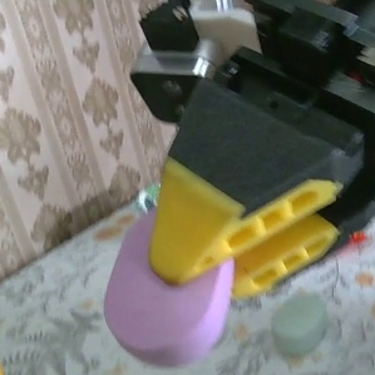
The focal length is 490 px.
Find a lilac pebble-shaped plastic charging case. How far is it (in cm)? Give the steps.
Location: (169, 302)
Opposite edges: (114, 264), (221, 332)
Size in pixels = √((221 - 114)² + (332 - 264)²) = 127 px
Real size ≈ 4.4 cm
Distance from the camera = focal length · real size / size in pixels = 490 · 4.4 / 127 = 17.0 cm
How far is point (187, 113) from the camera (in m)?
0.168
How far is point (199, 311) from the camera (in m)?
0.156
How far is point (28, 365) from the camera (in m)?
0.459
